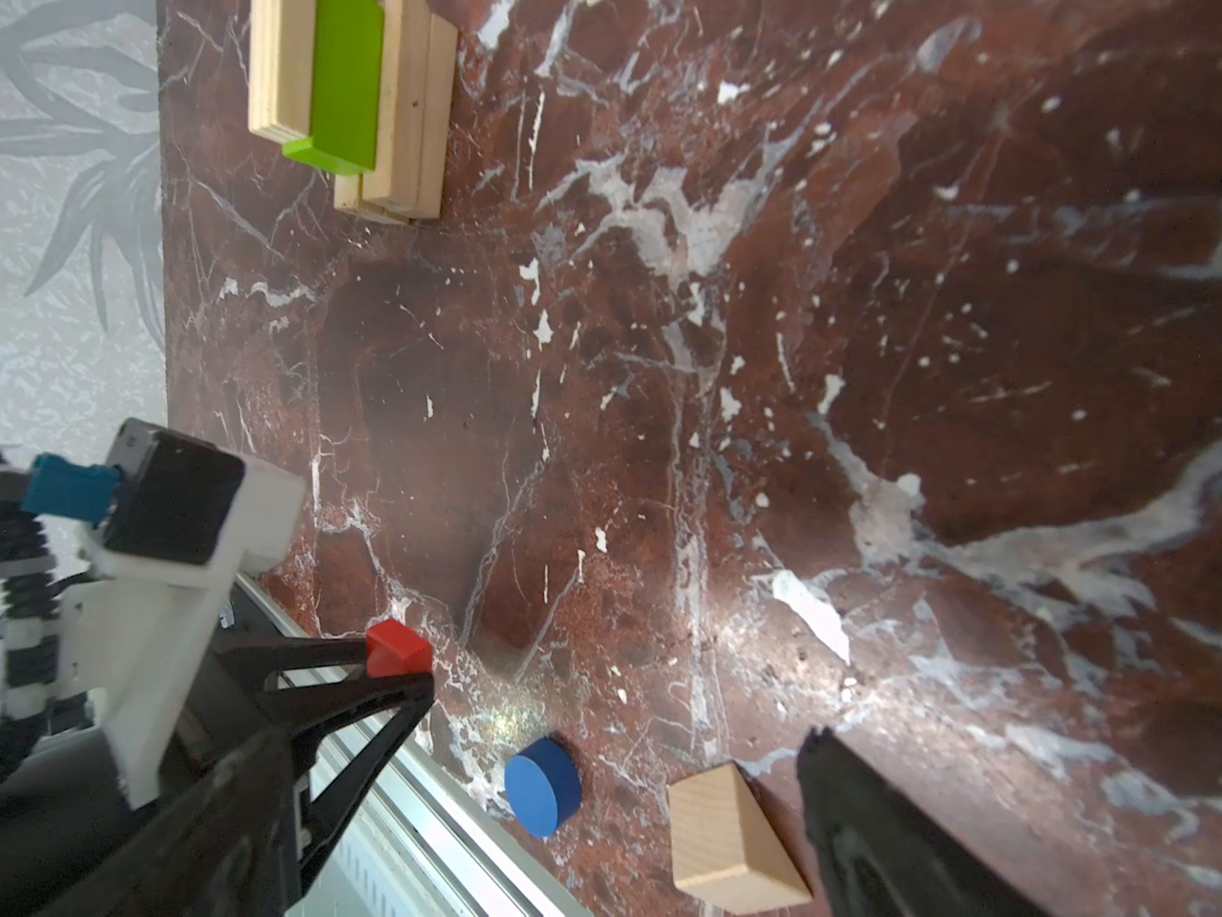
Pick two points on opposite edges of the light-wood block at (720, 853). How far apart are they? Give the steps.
True span ≈ 3.4 cm
Opposite edges: (674, 882), (769, 825)
Apparent span = √((769 − 674)² + (882 − 825)²) = 111 px
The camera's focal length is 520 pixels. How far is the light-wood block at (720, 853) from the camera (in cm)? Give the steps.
Depth = focal length × true span ÷ apparent span = 520 × 3.4 ÷ 111 = 15.9 cm
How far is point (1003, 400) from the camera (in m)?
0.119
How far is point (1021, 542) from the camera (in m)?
0.118
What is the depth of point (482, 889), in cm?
26.2
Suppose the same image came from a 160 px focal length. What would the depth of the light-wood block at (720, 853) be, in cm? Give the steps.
Depth = focal length × true span ÷ apparent span = 160 × 3.4 ÷ 111 = 4.9 cm
